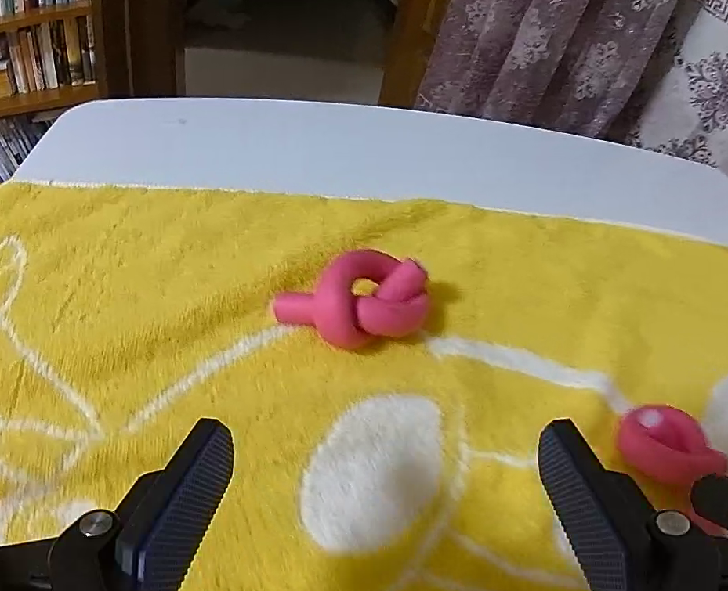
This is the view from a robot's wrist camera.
The yellow cartoon-print towel at pixel 190,309 is at a depth of 9 inches.
The image puts pixel 637,401 at a depth of 9 inches.
Comparing how far pixel 356,168 and pixel 345,560 are from the camera, the nearer is pixel 345,560.
Along the camera's viewing axis, pixel 523,542 is 7 inches out.
In this photo, of pixel 718,478 and pixel 25,21, the one closer to the camera is pixel 718,478.
Pixel 40,524 lies at roughly 5 inches from the camera.
The straight-line distance between pixel 637,401 and pixel 25,21 is 56 inches.
